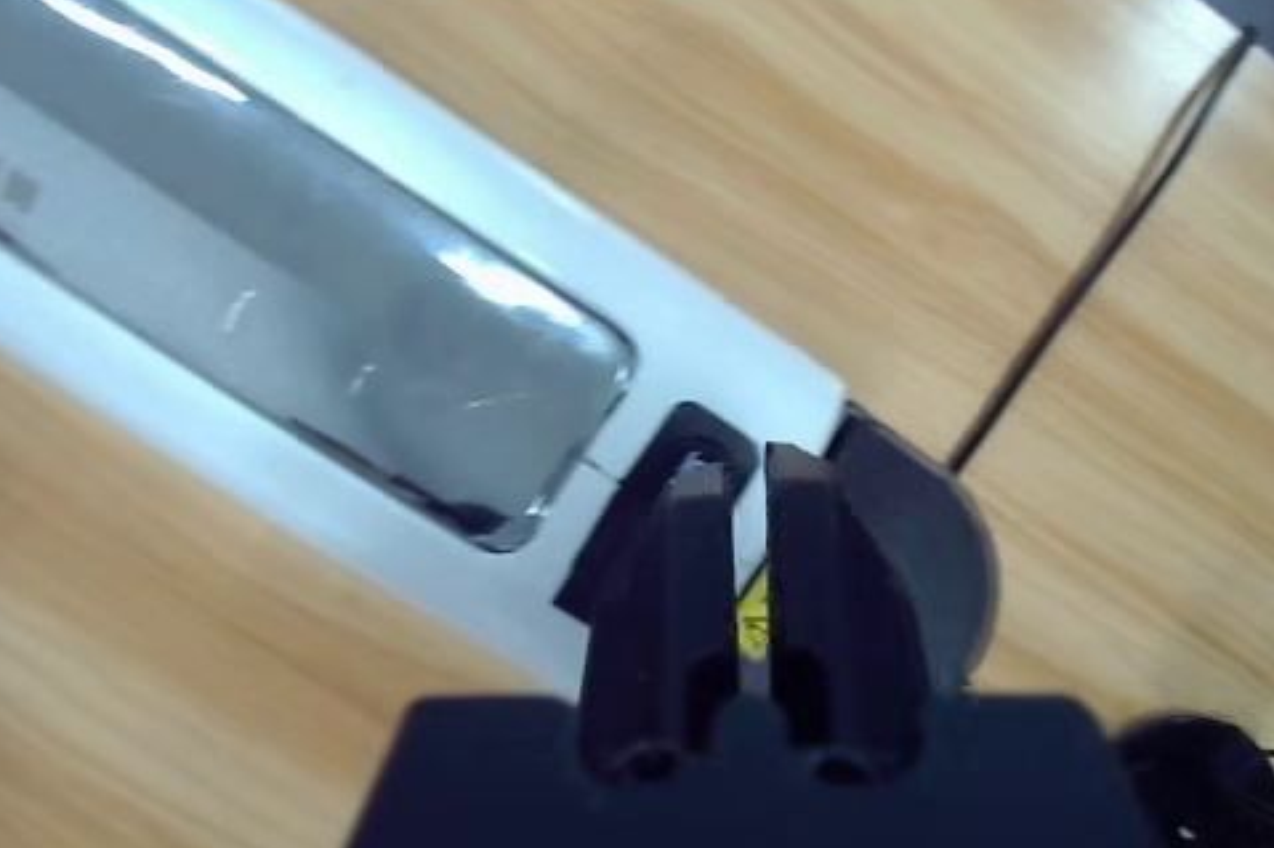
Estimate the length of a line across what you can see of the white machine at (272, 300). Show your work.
True span ≈ 9.0 cm
Edge pixels: (173, 456), (409, 89)
Span in the image = √((409 - 173)² + (456 - 89)²) = 436 px
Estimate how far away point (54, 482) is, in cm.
34.1
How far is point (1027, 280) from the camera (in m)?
0.388
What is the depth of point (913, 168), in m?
0.384
